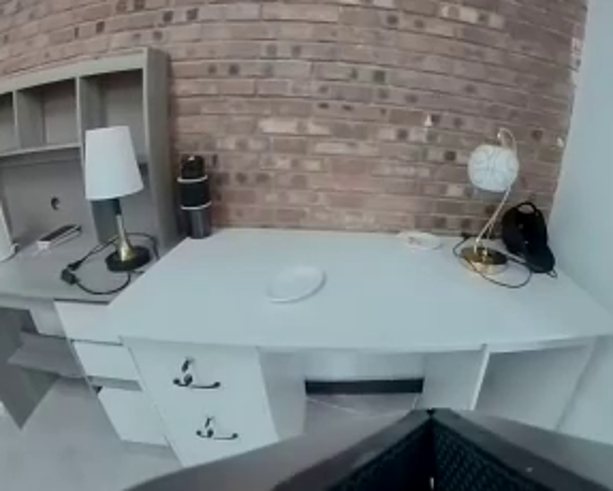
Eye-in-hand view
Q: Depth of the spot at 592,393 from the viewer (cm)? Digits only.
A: 64.0
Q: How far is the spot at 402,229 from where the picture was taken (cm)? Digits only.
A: 109.4
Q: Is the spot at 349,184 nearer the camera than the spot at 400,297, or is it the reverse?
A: spot at 400,297
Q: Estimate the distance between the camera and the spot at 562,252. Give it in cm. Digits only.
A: 88.2
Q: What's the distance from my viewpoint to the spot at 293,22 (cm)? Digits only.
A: 90.9
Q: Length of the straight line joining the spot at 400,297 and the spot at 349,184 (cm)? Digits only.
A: 48.5
